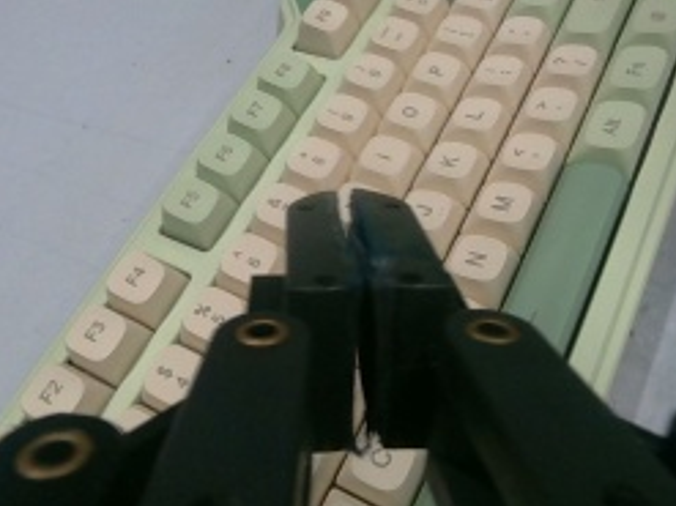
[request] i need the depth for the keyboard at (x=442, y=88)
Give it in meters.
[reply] 0.191 m
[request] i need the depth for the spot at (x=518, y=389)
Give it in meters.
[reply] 0.067 m
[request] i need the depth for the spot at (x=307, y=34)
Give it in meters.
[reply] 0.211 m
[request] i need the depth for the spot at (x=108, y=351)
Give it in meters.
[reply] 0.155 m
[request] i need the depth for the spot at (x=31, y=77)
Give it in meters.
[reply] 0.303 m
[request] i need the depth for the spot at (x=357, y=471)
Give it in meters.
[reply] 0.131 m
